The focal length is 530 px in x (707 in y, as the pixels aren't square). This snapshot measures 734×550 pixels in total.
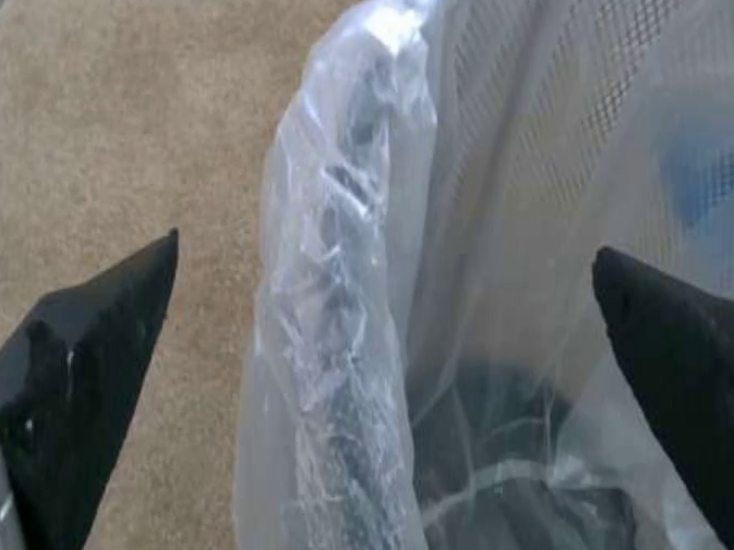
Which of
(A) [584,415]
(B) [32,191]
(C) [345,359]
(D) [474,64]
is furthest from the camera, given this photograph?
(B) [32,191]

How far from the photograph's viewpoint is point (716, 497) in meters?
0.09

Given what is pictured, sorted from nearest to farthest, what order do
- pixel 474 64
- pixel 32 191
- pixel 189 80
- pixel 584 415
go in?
pixel 474 64 < pixel 584 415 < pixel 32 191 < pixel 189 80

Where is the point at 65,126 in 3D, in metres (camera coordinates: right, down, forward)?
(-0.247, -0.091, 0.423)

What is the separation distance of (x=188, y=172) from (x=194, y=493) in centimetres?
19.1

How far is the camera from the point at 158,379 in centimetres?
35.0

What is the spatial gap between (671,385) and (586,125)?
139 millimetres

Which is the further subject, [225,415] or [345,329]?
[225,415]

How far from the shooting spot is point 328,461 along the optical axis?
0.292 ft

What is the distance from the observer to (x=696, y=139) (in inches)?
8.38

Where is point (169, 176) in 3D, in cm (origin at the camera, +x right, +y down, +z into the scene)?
(-15.6, -5.8, 41.3)

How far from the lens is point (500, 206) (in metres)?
0.25

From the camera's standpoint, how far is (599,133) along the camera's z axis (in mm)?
221

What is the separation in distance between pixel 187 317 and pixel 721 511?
0.33m

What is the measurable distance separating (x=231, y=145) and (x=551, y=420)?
0.29 metres

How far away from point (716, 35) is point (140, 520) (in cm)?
34.0

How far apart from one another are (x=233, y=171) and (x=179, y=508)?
0.20 m

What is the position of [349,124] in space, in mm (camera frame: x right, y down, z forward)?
(-3, -23, 109)

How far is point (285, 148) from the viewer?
0.11m

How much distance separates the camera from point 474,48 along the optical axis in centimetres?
17.7

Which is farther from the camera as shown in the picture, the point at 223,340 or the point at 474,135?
the point at 223,340

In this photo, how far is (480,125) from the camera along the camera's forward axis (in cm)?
21.2
